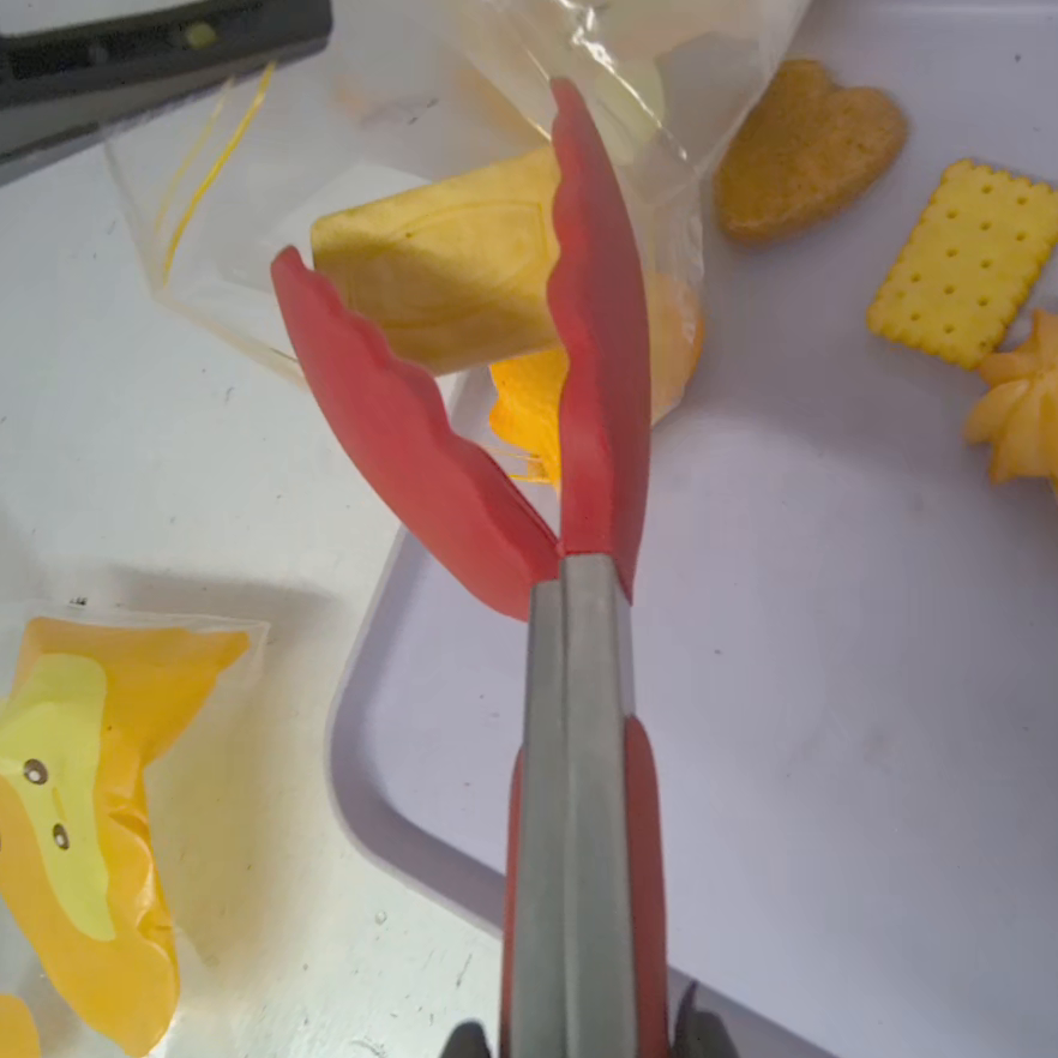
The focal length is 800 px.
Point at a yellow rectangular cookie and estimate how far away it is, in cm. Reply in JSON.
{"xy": [972, 260], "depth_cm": 20.2}
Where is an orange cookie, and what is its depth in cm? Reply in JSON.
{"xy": [819, 140], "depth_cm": 22.2}
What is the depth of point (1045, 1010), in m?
0.168
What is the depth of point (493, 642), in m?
0.234
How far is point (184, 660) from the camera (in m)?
0.228
